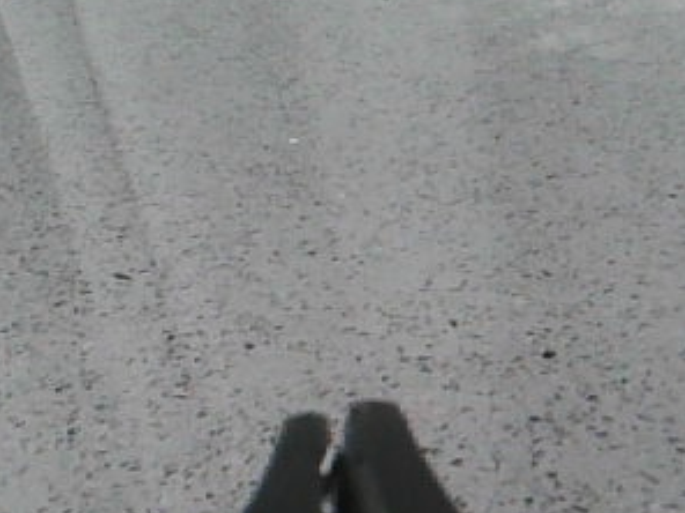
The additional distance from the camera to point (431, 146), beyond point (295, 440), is 0.277 m.
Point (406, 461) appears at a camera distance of 0.101 m.
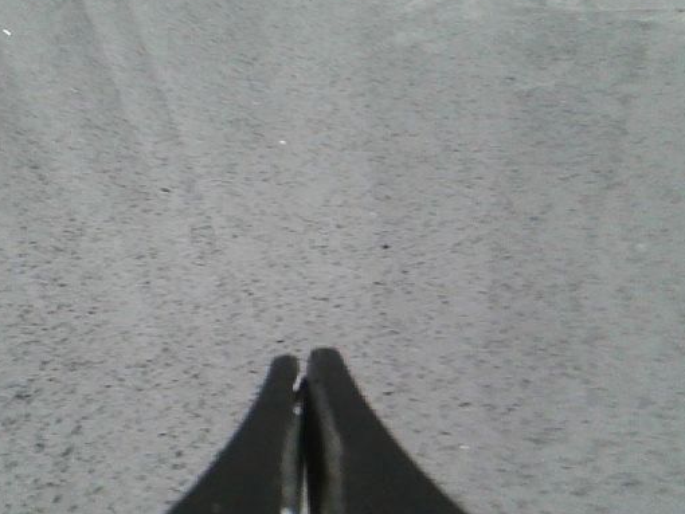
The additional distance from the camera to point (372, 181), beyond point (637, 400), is 0.101 m.
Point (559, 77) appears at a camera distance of 0.423 m.
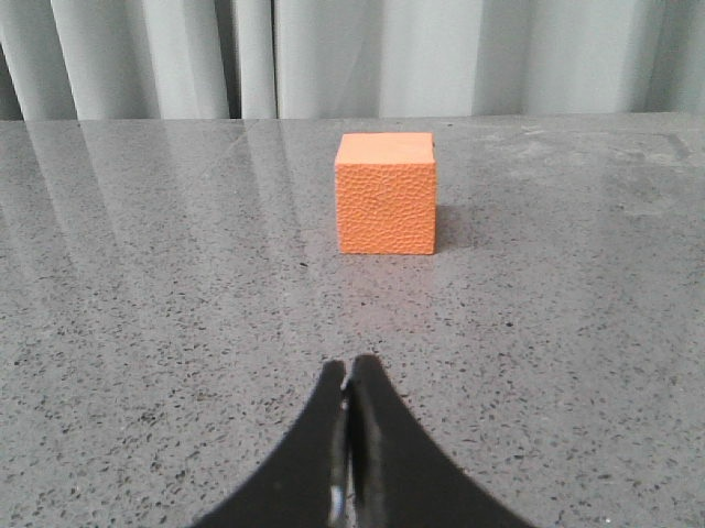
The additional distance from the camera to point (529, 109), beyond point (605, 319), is 0.377 m.
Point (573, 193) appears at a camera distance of 0.415 m.
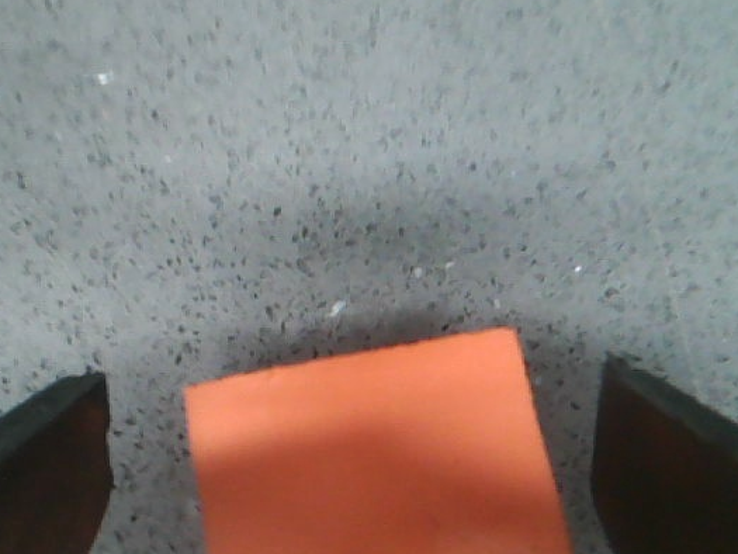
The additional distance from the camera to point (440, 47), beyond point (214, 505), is 0.105 m.
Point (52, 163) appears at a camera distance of 0.186 m.
